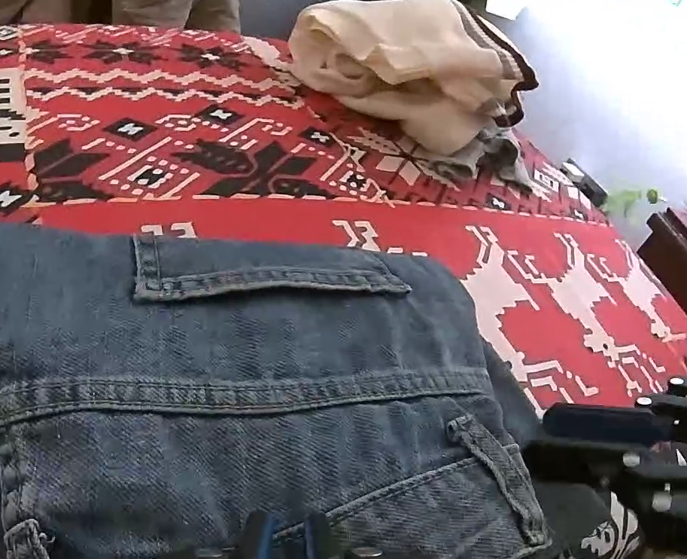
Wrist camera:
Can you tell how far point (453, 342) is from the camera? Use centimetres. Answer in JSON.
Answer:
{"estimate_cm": 24.3}
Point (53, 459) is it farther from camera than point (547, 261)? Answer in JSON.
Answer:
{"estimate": false}
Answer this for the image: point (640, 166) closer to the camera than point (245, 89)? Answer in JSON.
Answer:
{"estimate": false}
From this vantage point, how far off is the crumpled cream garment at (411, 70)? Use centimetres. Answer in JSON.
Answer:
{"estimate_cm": 40.5}
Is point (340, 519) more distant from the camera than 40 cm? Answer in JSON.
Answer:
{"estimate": false}
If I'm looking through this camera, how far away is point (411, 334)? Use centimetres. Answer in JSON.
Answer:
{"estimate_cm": 23.5}
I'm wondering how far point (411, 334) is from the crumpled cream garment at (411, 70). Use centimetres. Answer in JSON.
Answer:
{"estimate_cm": 25.1}
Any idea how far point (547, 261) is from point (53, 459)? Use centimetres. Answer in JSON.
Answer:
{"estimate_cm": 37.8}
